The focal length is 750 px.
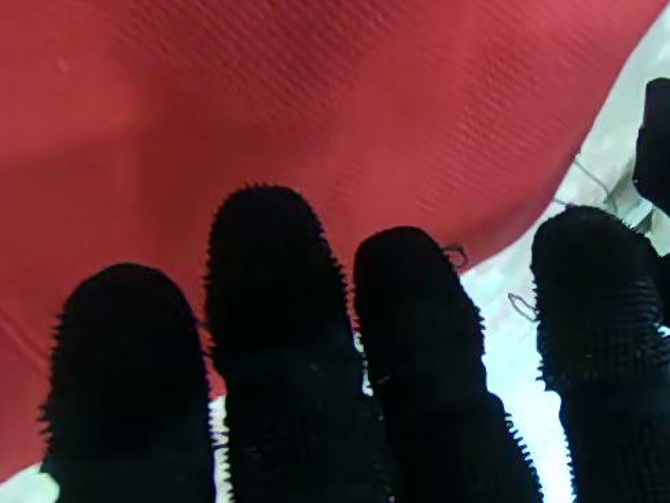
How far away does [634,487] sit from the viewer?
0.316 feet

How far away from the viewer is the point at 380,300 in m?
0.11

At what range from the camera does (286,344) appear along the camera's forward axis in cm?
10.2

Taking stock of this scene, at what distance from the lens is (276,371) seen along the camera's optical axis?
10.1cm

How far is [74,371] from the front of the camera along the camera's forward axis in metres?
0.10

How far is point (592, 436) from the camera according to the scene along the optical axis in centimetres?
10.2

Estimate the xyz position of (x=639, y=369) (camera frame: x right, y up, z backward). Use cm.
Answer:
(4.4, -1.7, -10.2)

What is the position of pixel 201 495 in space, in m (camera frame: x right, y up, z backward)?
(-0.017, -0.032, -0.103)

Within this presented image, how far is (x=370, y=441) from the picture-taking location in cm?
10.0

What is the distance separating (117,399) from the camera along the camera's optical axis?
0.10 meters

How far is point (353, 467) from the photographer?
0.315 ft

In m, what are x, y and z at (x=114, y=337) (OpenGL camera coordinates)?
(-0.027, -0.011, -0.103)

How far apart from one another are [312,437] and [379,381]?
0.057 ft
